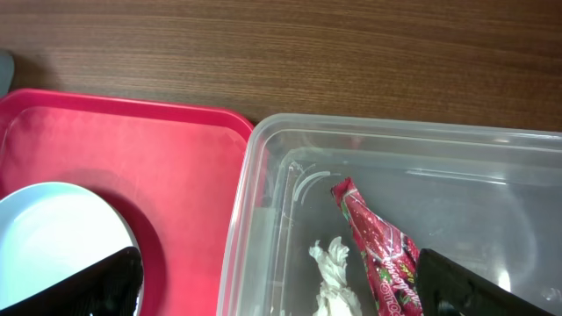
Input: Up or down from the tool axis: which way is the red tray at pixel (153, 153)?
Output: down
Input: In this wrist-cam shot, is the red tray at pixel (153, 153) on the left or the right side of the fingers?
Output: left
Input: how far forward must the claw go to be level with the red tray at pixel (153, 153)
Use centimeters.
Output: 17.6 cm
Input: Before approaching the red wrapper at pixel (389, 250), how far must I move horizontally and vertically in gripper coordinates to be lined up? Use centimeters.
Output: 8.3 cm right; 8.1 cm down
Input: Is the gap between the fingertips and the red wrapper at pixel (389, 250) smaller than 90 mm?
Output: no
